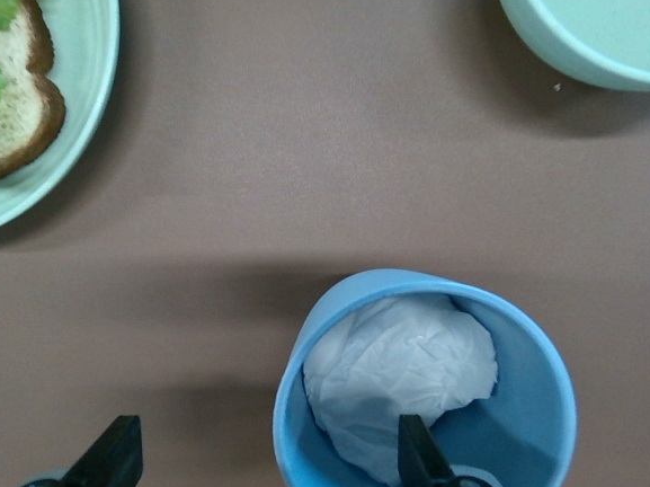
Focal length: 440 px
Can you confirm the green plate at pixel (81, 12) lies to the right of the end effector? Answer yes or no.
No.
Can you confirm the pale green bowl at pixel (591, 29) lies to the right of the end effector? Answer yes or no.
Yes.
Can you confirm the light-blue cup at pixel (516, 434) lies to the right of the end effector? Answer yes or no.
Yes.
up/down in my cam frame to face the green plate
Reply in plain English.
Up from the camera's view.
Before grasping, in my camera's picture, do I need to go up or down to point straight at the pale green bowl at pixel (591, 29)? Reply in plain English.
Up, in the image.
